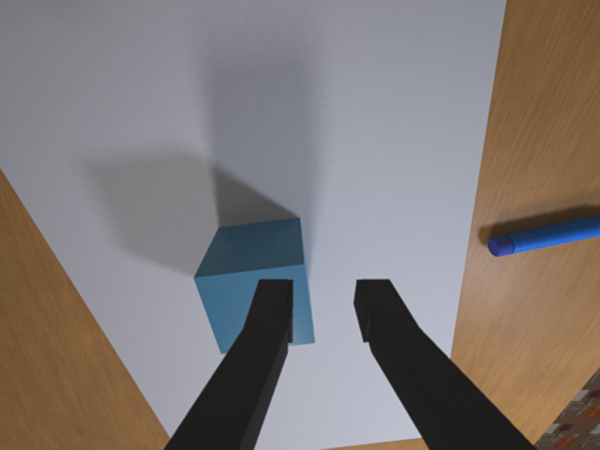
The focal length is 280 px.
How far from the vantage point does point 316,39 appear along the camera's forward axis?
0.149 meters

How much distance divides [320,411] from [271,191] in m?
0.253

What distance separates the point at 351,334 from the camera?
0.249m

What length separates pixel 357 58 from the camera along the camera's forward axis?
6.05 inches

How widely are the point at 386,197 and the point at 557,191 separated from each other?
0.399 ft

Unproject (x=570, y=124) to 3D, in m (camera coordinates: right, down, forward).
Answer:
(0.171, -0.064, 0.174)

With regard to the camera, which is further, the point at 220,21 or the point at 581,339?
the point at 581,339

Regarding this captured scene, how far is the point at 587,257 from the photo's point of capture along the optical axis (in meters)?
0.221

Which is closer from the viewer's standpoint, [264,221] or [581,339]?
[264,221]

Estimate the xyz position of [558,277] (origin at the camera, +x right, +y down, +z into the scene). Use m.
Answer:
(0.215, 0.044, 0.229)

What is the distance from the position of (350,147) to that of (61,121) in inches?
6.81

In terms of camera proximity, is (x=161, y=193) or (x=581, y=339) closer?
(x=161, y=193)

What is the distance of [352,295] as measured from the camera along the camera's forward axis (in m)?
0.229

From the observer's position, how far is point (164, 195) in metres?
0.185

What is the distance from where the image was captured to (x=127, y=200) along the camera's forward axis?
0.185m

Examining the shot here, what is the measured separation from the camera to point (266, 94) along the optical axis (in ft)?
0.525

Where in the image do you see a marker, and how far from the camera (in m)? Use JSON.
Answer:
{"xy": [545, 236], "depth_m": 0.195}

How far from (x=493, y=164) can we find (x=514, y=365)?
8.69 inches

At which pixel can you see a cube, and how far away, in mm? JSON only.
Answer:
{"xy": [242, 271], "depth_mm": 144}
